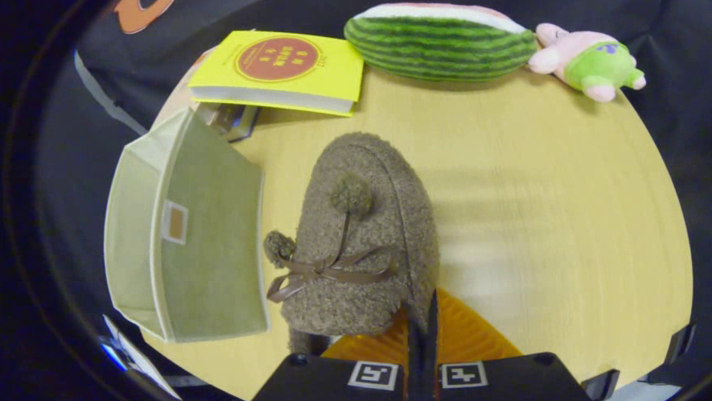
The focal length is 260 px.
If I drew a straight line from the worktop @ (543, 217) to point (561, 85), how long would it be, in millimetres? Leave out the unit.
=> 291
Need depth of the worktop @ (543, 217) from the camera. Give it in millimetres. Leave out the unit.
=> 239
Which of point (452, 222) or point (277, 71) is the shorter distance from the camera?
=> point (452, 222)
At what distance from the camera does point (582, 340) appear, in millimetres? Leave out the unit.
=> 163
I need to know which of point (336, 172) and point (356, 29) is farther from the camera.
=> point (356, 29)
Need depth of point (548, 163) from the camera. Give it in millimetres. Leave out the unit.
=> 259
Could you estimate how far point (561, 85) is from the camera, in millimetres? Leave out the unit.
=> 296
